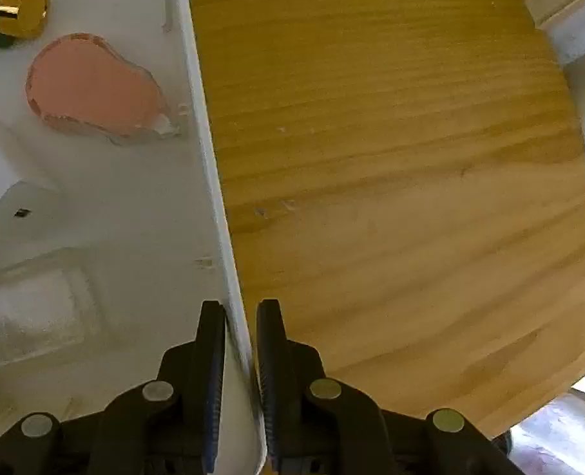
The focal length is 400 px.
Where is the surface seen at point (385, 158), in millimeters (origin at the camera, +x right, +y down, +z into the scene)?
(49, -40, 201)

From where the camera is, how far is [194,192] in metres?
0.175

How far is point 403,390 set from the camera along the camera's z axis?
0.657ft

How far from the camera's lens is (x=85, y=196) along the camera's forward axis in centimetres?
16.6

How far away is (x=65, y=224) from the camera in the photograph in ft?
0.536

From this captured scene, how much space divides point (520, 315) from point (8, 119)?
314mm

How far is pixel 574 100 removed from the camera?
0.778ft

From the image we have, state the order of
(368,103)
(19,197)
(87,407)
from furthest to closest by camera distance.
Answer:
(368,103), (87,407), (19,197)

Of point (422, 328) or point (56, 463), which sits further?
point (422, 328)

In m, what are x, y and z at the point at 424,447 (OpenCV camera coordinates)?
(0.028, 0.043, 0.070)

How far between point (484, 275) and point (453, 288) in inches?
0.95

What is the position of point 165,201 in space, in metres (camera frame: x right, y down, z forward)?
(-0.057, -0.016, 0.173)

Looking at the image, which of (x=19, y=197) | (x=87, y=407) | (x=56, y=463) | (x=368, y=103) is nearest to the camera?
(x=56, y=463)

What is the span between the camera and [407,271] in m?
0.202

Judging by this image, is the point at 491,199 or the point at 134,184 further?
the point at 491,199

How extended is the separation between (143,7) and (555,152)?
27.6 cm

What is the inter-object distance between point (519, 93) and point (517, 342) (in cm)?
16.1

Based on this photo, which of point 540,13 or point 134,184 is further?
point 540,13

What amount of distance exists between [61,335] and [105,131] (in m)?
0.099

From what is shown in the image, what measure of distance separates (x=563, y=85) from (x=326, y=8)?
0.194m

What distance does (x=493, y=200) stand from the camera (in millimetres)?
215

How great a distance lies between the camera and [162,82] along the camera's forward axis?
171 mm

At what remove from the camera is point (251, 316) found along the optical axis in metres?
0.184
